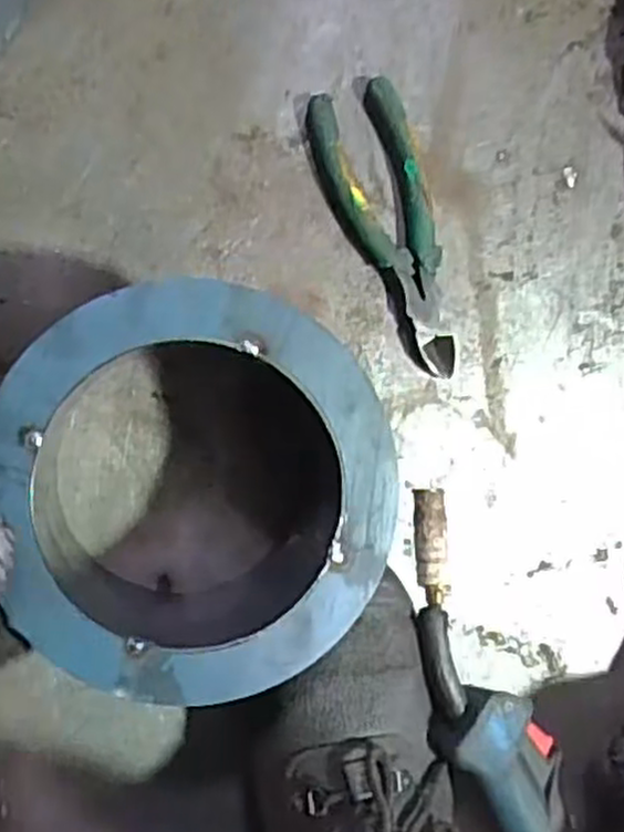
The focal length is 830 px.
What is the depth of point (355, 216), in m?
0.463
